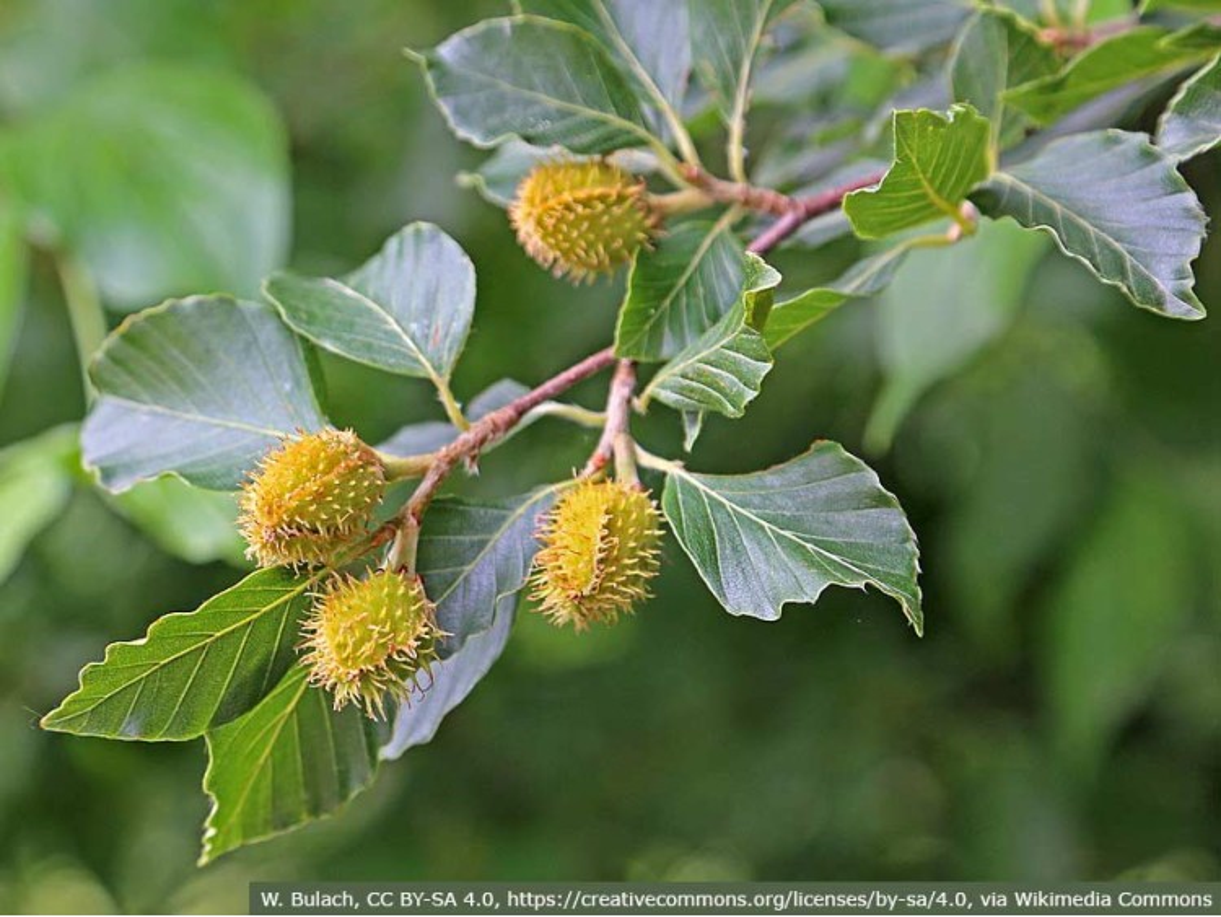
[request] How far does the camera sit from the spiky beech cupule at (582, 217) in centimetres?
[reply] 33.4
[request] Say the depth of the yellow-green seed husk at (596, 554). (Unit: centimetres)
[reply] 29.8
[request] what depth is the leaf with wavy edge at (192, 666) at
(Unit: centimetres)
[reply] 29.0
